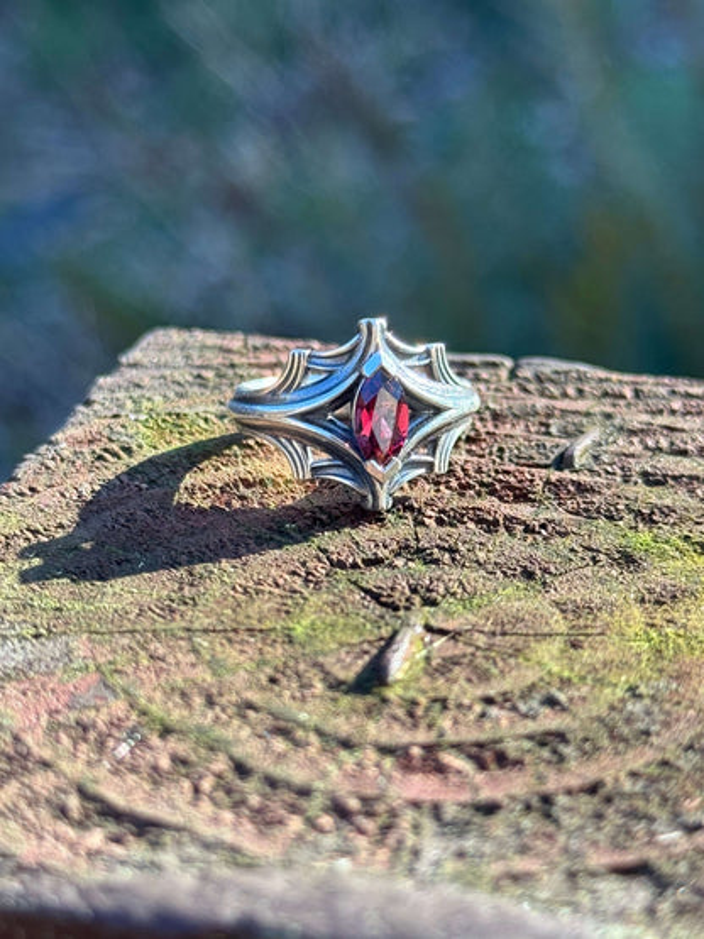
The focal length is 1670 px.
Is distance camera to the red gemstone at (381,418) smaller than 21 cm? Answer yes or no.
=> yes
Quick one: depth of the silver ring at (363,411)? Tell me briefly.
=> From the viewpoint of this photo, the silver ring at (363,411) is 13.8 cm away.
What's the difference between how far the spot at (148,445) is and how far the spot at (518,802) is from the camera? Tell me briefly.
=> The front-to-back separation from the spot at (518,802) back to the spot at (148,445) is 4.1 cm.
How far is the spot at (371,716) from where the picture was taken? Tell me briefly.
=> In camera coordinates, the spot at (371,716) has a depth of 11.1 cm.
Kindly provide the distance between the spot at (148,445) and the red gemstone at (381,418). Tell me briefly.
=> As the crow flies, the spot at (148,445) to the red gemstone at (381,418) is 2.2 cm.
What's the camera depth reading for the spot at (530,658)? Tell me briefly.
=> From the viewpoint of this photo, the spot at (530,658) is 11.6 cm away.
